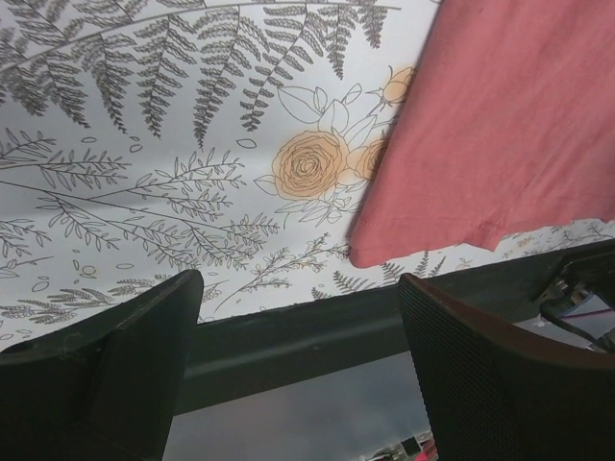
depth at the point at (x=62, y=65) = 13 cm
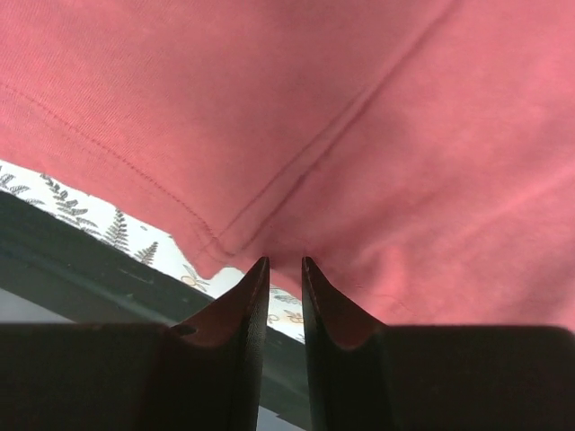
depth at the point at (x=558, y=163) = 11 cm
